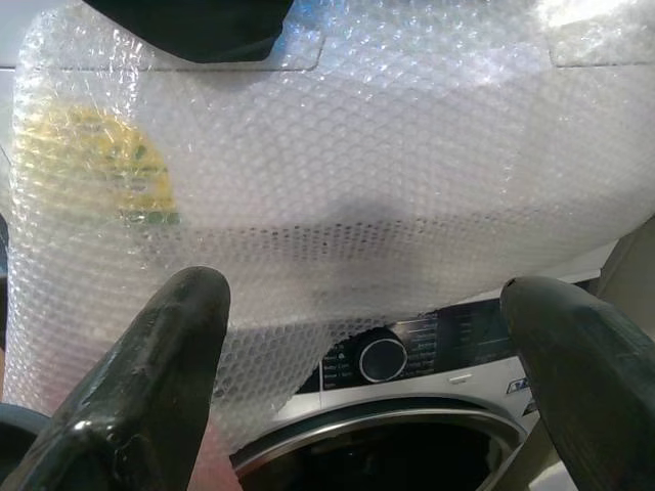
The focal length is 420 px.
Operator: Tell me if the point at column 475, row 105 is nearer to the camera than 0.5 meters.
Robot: yes
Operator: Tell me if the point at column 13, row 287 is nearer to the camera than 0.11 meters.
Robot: no
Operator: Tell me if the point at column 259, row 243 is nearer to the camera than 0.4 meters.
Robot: yes
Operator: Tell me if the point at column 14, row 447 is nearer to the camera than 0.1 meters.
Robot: no
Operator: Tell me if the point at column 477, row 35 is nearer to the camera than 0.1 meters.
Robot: no
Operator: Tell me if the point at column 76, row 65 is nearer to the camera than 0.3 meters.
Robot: yes
